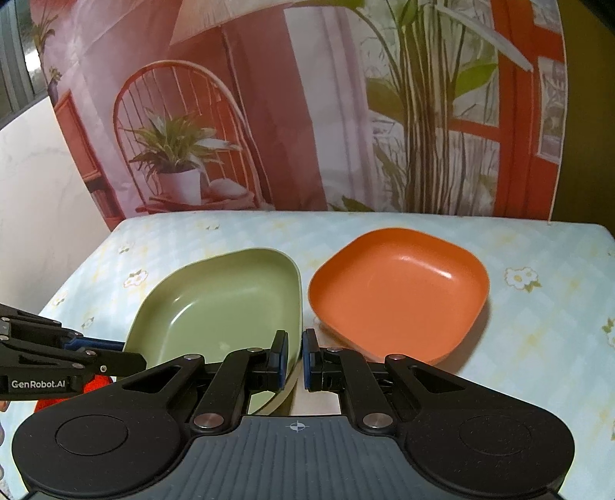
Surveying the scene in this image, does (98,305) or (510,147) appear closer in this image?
(510,147)

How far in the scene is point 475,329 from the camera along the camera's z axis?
205mm

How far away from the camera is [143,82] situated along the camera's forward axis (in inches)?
16.69

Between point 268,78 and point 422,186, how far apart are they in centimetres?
28.0

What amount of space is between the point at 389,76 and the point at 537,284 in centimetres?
30.4

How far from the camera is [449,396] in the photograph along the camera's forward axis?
2.36 inches

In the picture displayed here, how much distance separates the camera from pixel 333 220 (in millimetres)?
385

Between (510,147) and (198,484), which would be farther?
(510,147)

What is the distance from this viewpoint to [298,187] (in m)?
0.486

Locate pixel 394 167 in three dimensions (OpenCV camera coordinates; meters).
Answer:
(0.146, -0.146, 0.384)

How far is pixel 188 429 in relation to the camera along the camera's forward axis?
0.054 metres

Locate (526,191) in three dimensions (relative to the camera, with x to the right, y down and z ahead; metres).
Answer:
(0.329, -0.109, 0.299)

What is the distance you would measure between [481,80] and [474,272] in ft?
0.809

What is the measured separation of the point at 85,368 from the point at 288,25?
438 millimetres

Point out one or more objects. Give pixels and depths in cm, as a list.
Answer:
- green plate [219,308]: 20.0 cm
- orange square plate [400,292]: 25.3 cm
- printed backdrop [308,115]: 38.6 cm

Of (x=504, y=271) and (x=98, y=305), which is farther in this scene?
(x=98, y=305)

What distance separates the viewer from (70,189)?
31.79 inches

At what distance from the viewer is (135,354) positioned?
168mm
